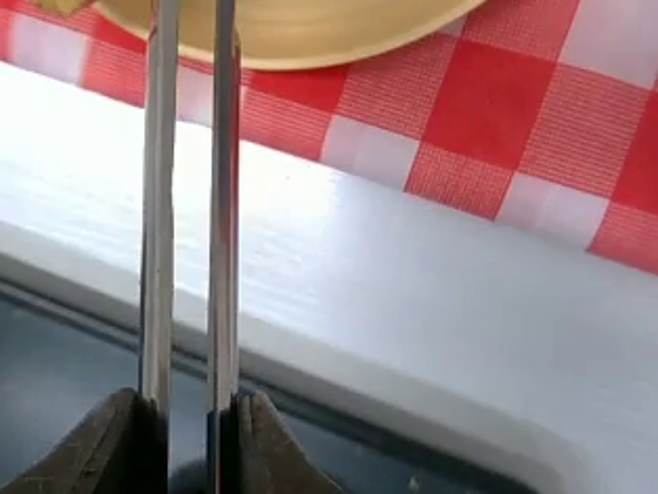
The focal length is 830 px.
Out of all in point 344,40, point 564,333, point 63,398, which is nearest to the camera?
point 344,40

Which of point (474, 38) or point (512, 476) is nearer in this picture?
point (474, 38)

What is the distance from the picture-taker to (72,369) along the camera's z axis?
0.299 meters

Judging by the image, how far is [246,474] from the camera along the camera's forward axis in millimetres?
102

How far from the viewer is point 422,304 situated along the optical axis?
278 mm

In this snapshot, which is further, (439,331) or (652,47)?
(439,331)

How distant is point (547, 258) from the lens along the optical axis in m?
0.271

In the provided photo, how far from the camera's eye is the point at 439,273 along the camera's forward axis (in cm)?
27.6

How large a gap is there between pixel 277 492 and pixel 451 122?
0.181 m

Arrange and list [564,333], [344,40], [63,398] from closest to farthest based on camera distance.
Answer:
[344,40] < [564,333] < [63,398]

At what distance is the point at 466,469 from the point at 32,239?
174mm

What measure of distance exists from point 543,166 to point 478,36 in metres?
0.043

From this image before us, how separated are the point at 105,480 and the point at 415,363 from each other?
0.636 feet

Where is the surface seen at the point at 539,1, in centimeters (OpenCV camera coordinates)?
(6.0, -7.1, 25.3)

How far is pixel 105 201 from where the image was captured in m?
0.289

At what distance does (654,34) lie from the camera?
0.250m

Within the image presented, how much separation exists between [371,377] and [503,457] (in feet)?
0.167

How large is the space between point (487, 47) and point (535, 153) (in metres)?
0.035

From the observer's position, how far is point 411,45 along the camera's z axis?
25.9 cm

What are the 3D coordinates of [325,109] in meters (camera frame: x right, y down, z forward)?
(-0.002, -0.042, 0.261)

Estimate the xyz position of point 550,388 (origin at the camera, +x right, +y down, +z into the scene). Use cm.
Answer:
(7.1, 4.6, 27.6)

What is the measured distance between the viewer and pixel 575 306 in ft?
0.892

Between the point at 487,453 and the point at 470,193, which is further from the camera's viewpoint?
the point at 487,453
